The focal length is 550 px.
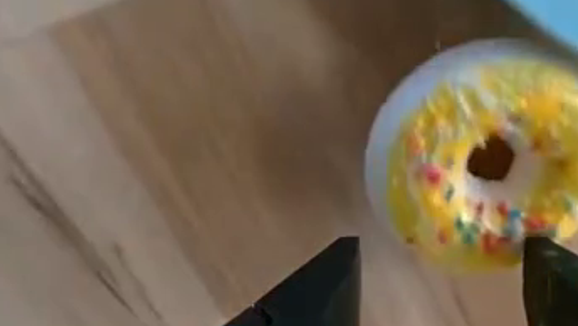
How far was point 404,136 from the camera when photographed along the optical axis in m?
0.099

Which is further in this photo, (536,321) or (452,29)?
(452,29)

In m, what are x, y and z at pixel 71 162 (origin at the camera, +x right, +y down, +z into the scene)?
(-0.045, 0.000, 0.126)

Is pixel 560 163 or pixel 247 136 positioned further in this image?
pixel 247 136

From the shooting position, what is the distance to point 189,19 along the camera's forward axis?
0.369ft

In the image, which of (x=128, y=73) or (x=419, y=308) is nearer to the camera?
(x=128, y=73)

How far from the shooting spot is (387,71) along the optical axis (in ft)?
0.376

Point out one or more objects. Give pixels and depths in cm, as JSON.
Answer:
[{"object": "yellow mini donut", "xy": [493, 167], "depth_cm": 10.3}]

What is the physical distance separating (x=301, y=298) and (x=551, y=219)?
2.09 inches

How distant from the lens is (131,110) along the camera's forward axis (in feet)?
0.396

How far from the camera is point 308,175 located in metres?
0.125

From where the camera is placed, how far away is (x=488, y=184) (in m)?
0.102

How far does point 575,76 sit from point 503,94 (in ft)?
0.050

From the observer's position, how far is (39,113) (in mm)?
122

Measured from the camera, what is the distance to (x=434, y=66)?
0.099m

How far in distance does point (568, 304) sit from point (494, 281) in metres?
0.062

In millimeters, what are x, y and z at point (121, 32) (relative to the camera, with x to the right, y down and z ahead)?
(-32, -25, 114)
